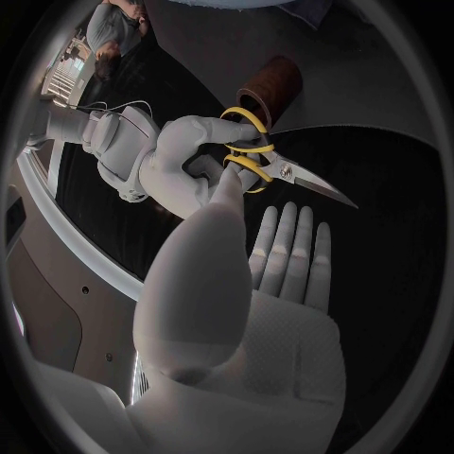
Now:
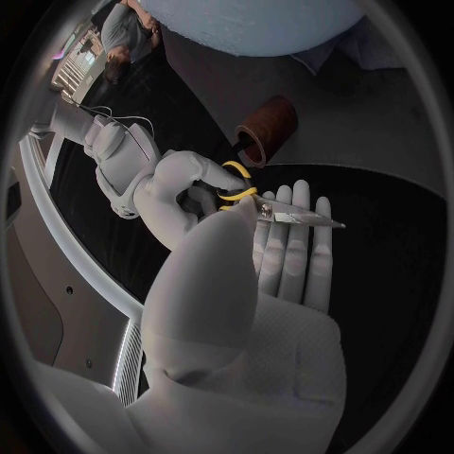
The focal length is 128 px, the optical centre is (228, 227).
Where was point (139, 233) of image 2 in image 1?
[148, 222]
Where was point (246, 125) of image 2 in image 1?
[248, 87]
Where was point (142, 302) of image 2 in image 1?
hidden
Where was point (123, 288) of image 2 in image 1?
[137, 279]
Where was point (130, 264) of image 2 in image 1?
[142, 254]
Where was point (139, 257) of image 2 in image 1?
[150, 246]
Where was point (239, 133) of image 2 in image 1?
[241, 97]
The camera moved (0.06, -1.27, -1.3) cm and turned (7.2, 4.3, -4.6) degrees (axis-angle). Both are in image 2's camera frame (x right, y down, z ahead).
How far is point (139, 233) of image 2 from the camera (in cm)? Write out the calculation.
Match in image 1: (148, 222)
Lens distortion: too large to triangulate
Depth ~ 93.2 cm
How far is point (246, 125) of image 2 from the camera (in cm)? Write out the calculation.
Match in image 1: (248, 87)
Lens distortion: too large to triangulate
Depth ~ 18.3 cm
